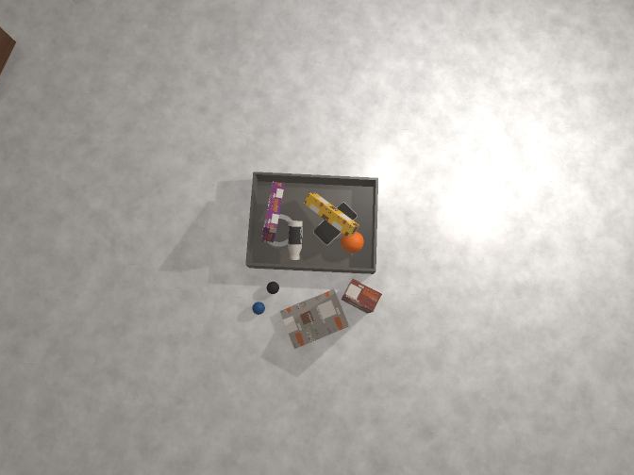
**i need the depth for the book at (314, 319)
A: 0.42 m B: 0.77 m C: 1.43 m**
C

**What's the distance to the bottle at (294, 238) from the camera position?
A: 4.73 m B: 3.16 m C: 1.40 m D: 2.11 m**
C

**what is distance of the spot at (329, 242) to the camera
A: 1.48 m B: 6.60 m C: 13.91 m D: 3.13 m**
A

